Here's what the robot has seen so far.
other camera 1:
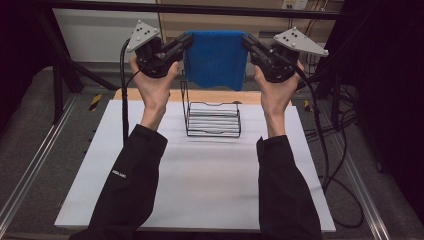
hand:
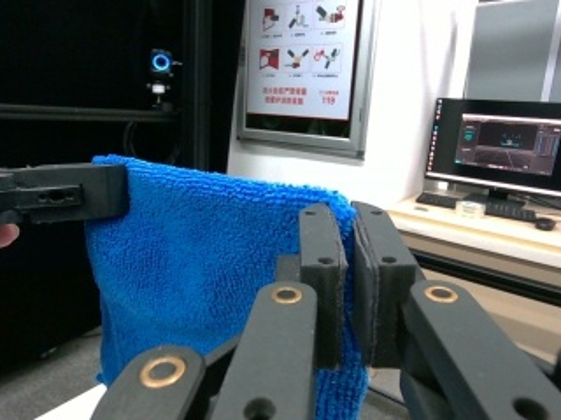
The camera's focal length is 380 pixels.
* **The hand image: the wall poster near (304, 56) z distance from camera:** 5 ft
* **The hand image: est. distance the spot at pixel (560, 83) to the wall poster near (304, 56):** 3 ft
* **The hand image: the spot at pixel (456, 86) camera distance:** 6 ft
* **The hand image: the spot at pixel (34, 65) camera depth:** 4 ft
